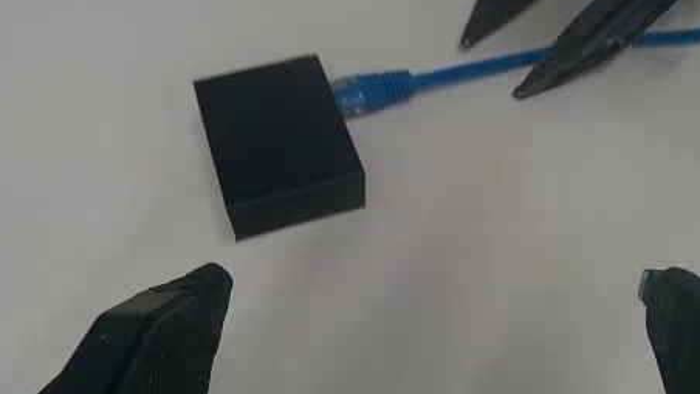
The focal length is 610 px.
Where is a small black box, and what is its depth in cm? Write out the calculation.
Pixel: (288, 168)
Opposite edges: (214, 161), (346, 126)
Apparent size = sqrt((346 - 214)**2 + (161 - 126)**2) = 137 px
True size ~ 4.2 cm
Depth = focal length * true size / apparent size = 610 * 4.2 / 137 = 18.7 cm
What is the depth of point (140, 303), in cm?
8.1
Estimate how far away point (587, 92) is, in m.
0.22
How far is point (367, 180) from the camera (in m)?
0.20
